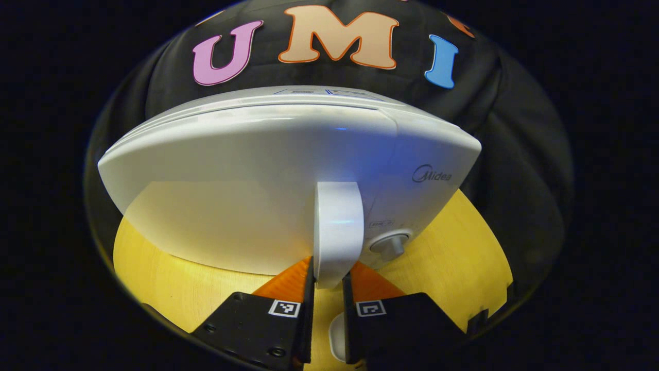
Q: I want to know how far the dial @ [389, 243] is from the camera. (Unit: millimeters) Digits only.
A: 125
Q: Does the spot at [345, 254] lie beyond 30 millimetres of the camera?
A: yes
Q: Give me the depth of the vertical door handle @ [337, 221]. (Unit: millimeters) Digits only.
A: 65
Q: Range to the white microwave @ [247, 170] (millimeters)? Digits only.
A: 68
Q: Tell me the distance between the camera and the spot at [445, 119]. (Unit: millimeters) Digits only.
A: 466
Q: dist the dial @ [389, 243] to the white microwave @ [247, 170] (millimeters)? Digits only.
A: 122
